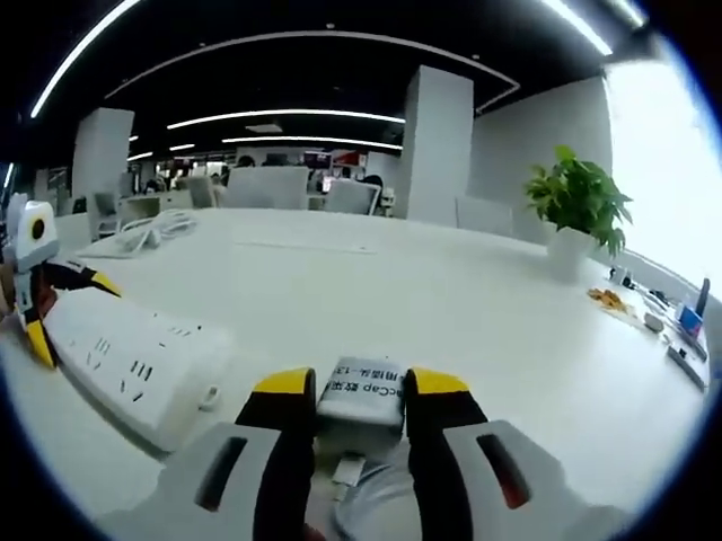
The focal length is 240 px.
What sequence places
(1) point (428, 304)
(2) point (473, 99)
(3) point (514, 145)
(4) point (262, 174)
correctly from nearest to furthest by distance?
(1) point (428, 304), (4) point (262, 174), (3) point (514, 145), (2) point (473, 99)

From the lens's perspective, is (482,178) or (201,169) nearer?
(482,178)

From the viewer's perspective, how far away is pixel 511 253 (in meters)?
0.70

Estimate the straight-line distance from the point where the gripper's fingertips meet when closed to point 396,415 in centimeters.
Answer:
4.5

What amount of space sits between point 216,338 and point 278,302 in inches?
3.25

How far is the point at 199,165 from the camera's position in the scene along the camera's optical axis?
3978 mm

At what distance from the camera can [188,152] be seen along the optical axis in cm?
383.2

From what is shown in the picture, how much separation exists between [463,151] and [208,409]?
3272 mm

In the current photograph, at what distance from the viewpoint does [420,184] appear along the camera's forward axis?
8.847 feet

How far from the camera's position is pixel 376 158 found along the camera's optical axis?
483.4 centimetres

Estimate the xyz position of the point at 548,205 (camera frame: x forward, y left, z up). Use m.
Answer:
(0.478, -0.507, 0.171)

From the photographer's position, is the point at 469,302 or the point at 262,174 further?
the point at 262,174

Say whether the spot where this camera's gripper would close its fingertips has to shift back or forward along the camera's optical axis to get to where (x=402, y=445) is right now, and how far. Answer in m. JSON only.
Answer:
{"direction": "back", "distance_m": 0.032}

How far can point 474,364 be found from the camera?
16.9cm

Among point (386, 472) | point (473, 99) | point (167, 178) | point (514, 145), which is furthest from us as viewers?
point (167, 178)

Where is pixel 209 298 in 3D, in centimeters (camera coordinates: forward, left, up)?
(21.8, 16.2, -3.1)

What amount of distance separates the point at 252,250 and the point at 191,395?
0.32 meters

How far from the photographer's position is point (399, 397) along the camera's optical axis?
93 millimetres

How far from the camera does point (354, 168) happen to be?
4.85m

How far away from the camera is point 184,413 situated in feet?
0.30

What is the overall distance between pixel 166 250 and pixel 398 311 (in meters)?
0.42

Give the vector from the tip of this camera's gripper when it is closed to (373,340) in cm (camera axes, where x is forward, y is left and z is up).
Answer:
(6.6, 0.0, -0.5)

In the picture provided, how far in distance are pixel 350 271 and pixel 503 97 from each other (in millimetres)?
3290

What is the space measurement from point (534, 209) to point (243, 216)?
100.5 cm

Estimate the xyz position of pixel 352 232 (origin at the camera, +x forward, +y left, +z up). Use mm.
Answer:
(647, 22, 99)

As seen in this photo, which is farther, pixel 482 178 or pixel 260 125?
pixel 260 125

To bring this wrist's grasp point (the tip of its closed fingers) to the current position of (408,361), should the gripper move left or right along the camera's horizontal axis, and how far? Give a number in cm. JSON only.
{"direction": "right", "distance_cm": 2.6}
